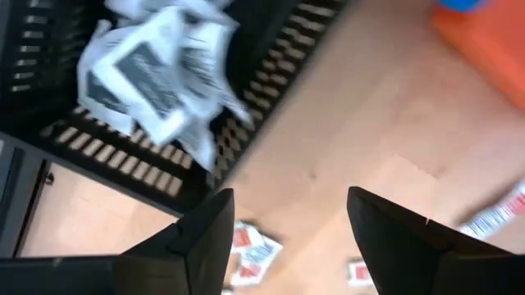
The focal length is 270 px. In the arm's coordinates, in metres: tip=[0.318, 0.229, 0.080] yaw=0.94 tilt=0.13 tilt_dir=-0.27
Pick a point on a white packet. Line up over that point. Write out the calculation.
White packet: pixel (135, 70)
Where the gripper would land: (274, 126)
Error right in the picture ≈ -0.071 m
Error up in the picture ≈ 0.043 m
Picture right, in the arm's axes = (cos(yaw), sin(yaw)) = (cos(0.94), sin(0.94)) = (0.590, 0.808)
Picture up, in the arm's axes = (-sin(yaw), cos(yaw)) = (-0.808, 0.590)
Move = error right × picture right + error up × picture up = -0.071 × (0.590, 0.808) + 0.043 × (-0.808, 0.590) = (-0.077, -0.032) m
New position = tip + move = (0.318, 0.229) + (-0.077, -0.032) = (0.241, 0.197) m
Length of the move = √((-0.077)² + (-0.032)²) = 0.083 m
Lined up already (within 0.02 m)? 0.083 ≥ 0.02, so no
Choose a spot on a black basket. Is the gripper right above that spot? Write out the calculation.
Black basket: pixel (153, 172)
Where the gripper would land: (274, 126)
Error right in the picture ≈ -0.072 m
Error up in the picture ≈ -0.013 m
Picture right, in the arm's axes = (cos(yaw), sin(yaw)) = (cos(0.94), sin(0.94)) = (0.590, 0.808)
Picture up, in the arm's axes = (-sin(yaw), cos(yaw)) = (-0.808, 0.590)
Move = error right × picture right + error up × picture up = -0.072 × (0.590, 0.808) + (-0.013) × (-0.808, 0.590) = (-0.032, -0.066) m
New position = tip + move = (0.318, 0.229) + (-0.032, -0.066) = (0.286, 0.163) m
Length of the move = √((-0.032)² + (-0.066)²) = 0.073 m
Lined up (within 0.02 m)? 0.073 ≥ 0.02, so no
